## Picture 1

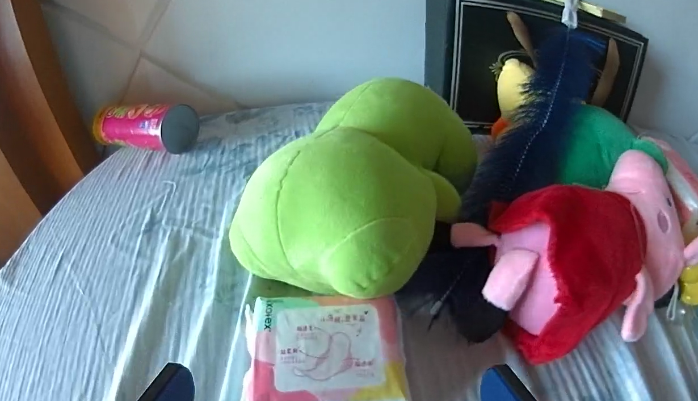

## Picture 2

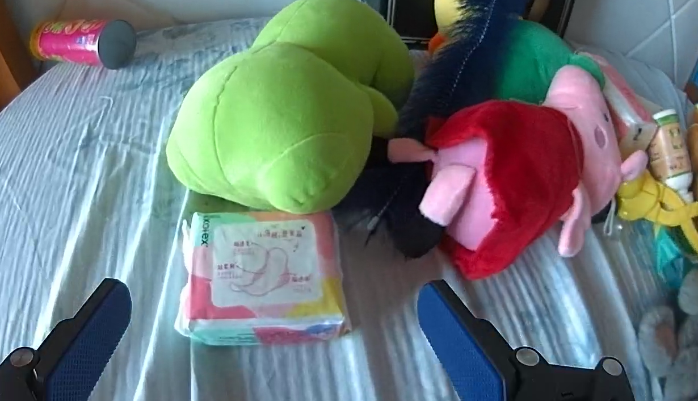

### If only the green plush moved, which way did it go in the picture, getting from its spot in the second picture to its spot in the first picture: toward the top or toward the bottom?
toward the bottom

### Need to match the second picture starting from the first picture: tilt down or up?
down

